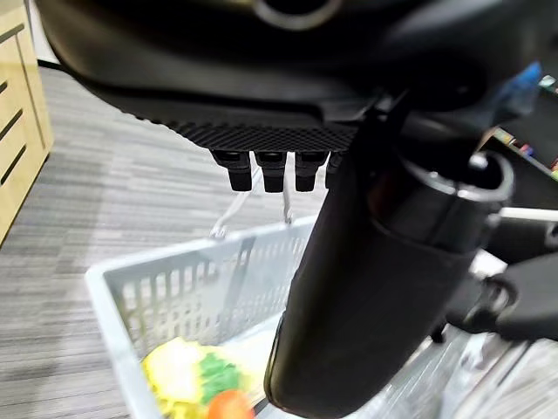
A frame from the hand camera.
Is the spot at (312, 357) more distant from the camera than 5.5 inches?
No
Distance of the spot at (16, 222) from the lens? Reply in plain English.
In camera coordinates, the spot at (16, 222) has a depth of 30.7 inches.
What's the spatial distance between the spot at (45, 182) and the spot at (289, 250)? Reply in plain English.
The distance of the spot at (45, 182) from the spot at (289, 250) is about 40.1 inches.
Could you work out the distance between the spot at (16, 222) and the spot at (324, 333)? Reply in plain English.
The Euclidean distance from the spot at (16, 222) to the spot at (324, 333) measures 43.0 inches.
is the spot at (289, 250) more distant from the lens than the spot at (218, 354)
Yes
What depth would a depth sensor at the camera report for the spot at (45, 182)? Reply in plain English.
Along the camera's viewing axis, the spot at (45, 182) is 36.3 inches out.
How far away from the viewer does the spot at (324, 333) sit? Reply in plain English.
The depth at the spot at (324, 333) is 3.2 inches.
